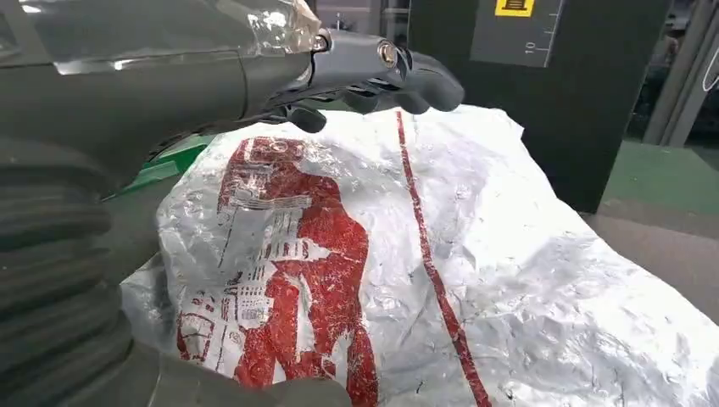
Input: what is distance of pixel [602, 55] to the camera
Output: approximately 21.5 centimeters
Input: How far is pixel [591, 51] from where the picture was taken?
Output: approximately 21.6 centimeters
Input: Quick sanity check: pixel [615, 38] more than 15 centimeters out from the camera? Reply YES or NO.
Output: YES
